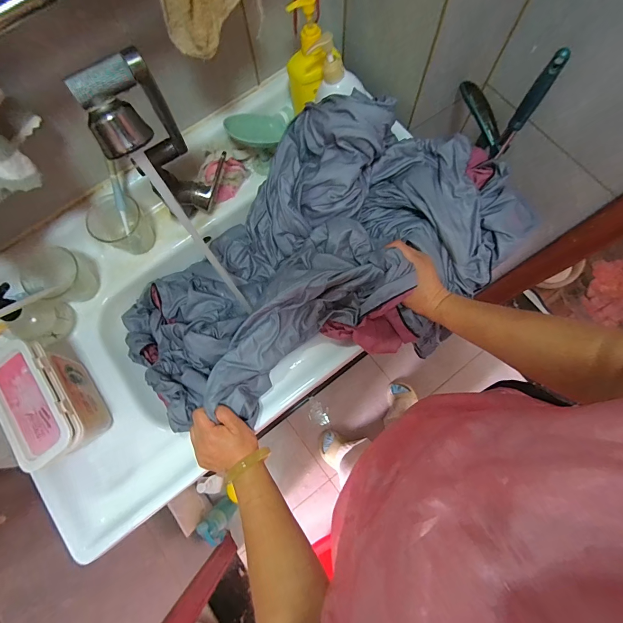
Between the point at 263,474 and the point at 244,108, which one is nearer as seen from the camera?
the point at 263,474

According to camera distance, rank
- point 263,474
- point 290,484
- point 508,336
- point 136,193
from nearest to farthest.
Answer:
point 508,336 → point 263,474 → point 136,193 → point 290,484

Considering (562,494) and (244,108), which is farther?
(244,108)

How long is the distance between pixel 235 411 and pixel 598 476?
15.36 inches

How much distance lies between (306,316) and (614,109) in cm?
56.6

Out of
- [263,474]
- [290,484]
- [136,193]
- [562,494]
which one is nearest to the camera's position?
[562,494]

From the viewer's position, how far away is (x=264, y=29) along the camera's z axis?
52.2cm

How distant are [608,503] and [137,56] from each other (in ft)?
1.55

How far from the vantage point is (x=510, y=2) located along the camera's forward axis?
507 millimetres

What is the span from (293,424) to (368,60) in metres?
1.07

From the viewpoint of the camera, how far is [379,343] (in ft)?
1.58

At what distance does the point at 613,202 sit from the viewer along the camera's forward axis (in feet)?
2.00

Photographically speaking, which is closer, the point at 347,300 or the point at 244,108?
the point at 347,300

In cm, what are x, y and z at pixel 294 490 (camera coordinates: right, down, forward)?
(-6.0, 62.2, 117.5)

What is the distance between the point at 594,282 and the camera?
1291mm

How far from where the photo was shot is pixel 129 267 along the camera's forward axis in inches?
23.19

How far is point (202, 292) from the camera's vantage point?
0.58 metres

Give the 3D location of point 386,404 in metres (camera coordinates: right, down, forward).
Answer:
(0.272, 0.340, 1.233)

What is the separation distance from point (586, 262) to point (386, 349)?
4.211 ft

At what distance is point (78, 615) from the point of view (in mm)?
566

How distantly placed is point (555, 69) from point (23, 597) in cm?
108.7

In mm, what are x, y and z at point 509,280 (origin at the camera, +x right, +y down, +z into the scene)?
(523, -82, 891)

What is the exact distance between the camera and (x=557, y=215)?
2.316 feet
